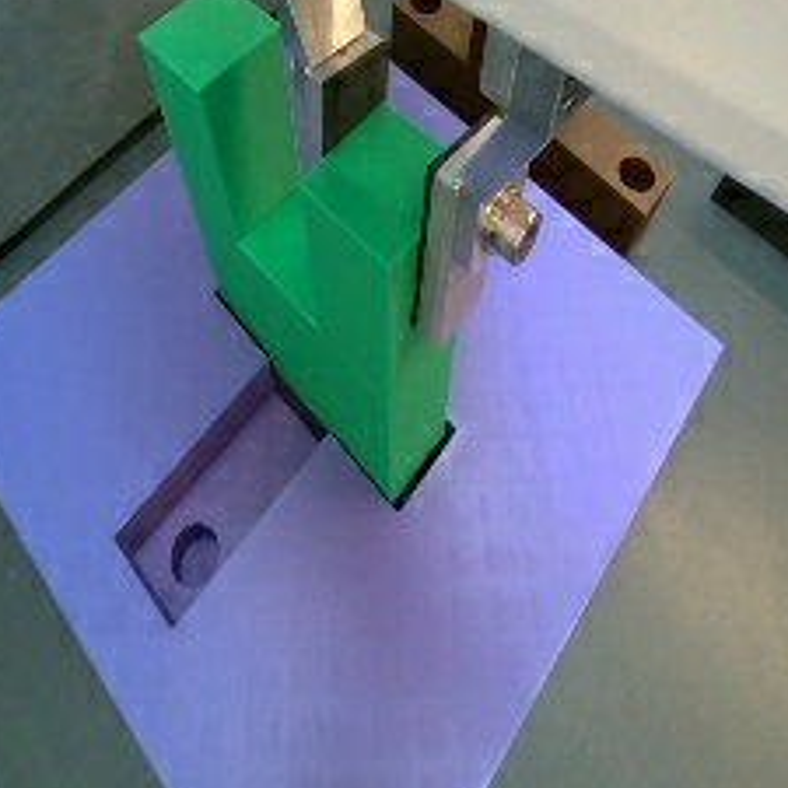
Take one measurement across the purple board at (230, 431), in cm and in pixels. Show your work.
Actual span ~ 24.1 cm
Endpoints: (0, 305), (575, 620)
Span in pixels = sqrt((575 - 0)**2 + (620 - 305)**2) = 656 px
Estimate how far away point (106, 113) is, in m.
0.320
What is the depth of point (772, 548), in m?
0.246
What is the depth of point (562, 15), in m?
0.067
